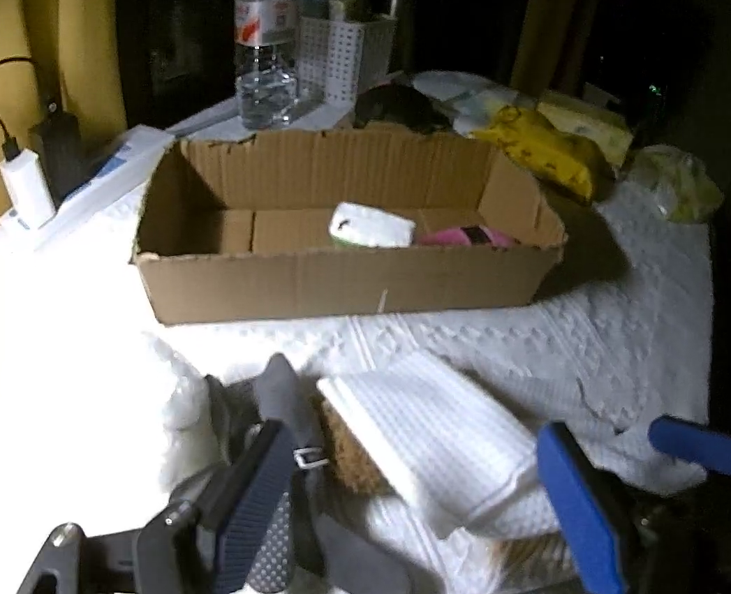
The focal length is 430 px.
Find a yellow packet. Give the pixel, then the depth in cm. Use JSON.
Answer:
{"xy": [547, 149], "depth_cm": 38.8}

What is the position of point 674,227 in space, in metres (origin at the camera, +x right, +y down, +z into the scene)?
(0.366, -0.089, 0.408)

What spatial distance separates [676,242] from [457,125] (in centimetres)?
29.1

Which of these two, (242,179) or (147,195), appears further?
(242,179)

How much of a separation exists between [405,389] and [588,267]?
23.3 cm

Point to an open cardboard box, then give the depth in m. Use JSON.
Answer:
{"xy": [345, 282], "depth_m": 0.238}

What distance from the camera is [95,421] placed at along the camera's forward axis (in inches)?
7.86

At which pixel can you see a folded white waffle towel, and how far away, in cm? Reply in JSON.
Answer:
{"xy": [442, 435], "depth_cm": 16.5}

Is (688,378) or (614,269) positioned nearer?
(688,378)

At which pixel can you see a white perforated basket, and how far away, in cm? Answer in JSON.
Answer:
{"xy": [348, 55], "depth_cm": 44.9}

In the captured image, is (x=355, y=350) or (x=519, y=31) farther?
(x=519, y=31)

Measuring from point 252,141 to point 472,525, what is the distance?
11.00 inches

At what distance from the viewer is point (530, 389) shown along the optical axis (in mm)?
244

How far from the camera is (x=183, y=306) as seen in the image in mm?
235

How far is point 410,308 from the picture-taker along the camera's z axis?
0.273 metres

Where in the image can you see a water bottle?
[268, 38]

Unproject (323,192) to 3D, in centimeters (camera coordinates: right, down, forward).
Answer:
(-3.4, -8.2, 33.0)

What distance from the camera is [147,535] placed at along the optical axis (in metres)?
0.067

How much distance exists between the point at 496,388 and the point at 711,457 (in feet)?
0.439

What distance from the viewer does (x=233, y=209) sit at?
1.061 feet

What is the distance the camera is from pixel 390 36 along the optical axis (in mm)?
480

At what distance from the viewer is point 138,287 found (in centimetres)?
27.0
